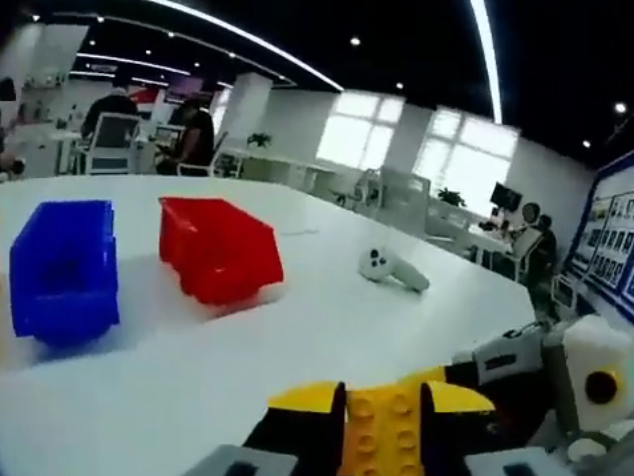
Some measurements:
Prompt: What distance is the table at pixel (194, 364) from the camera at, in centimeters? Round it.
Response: around 20 centimeters

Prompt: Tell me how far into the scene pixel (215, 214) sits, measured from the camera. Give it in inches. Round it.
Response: around 16 inches

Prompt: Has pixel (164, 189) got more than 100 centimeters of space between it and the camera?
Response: no

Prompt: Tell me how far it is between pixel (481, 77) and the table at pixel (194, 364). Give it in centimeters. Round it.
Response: around 430 centimeters

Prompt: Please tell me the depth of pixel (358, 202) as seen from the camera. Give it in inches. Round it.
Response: around 176 inches

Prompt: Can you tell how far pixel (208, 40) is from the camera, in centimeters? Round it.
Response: around 363 centimeters

